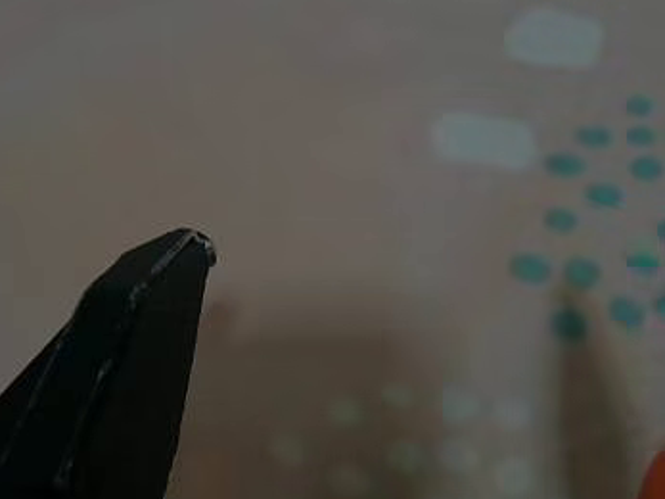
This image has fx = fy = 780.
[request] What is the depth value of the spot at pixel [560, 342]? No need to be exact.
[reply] 159 mm from the camera.
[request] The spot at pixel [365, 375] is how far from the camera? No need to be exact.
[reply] It's 166 mm away.
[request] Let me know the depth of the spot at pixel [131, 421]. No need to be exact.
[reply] Looks like 83 mm.
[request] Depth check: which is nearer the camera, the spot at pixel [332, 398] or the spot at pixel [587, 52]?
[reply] It looks like the spot at pixel [332, 398] is nearer.
